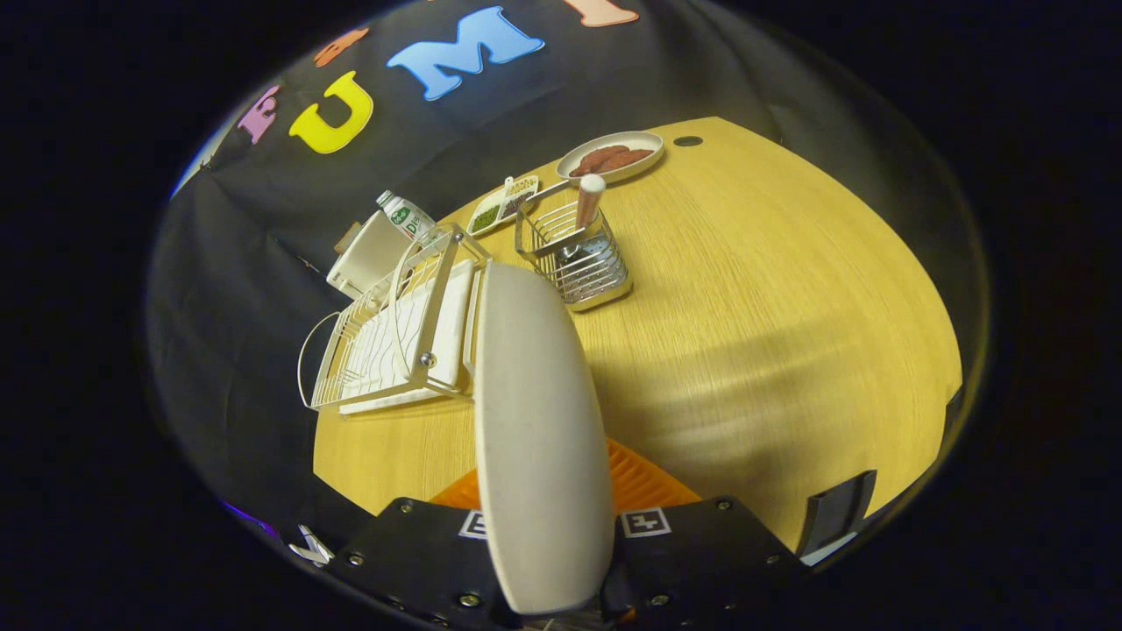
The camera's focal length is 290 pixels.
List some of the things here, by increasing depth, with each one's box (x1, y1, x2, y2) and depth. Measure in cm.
white plate with food: [557, 131, 664, 184]; 38.9 cm
metal dish rack: [297, 223, 491, 411]; 42.9 cm
white green bottle: [376, 190, 436, 241]; 44.1 cm
white plastic container: [327, 212, 411, 300]; 45.1 cm
white plate with food: [467, 175, 539, 237]; 47.8 cm

